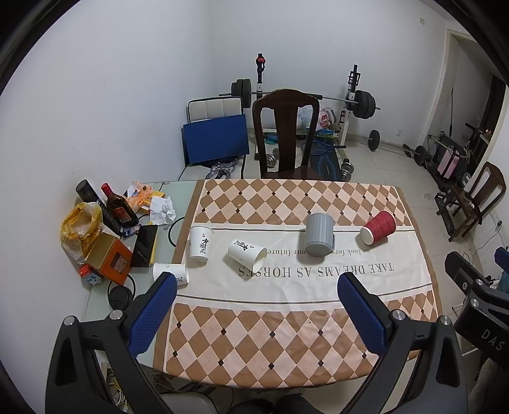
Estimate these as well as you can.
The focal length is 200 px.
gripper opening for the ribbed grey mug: 79 mm
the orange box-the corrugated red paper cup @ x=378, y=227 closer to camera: the orange box
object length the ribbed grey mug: 122 mm
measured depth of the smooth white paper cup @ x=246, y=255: 477 mm
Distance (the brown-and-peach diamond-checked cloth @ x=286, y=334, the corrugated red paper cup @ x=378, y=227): 399 mm
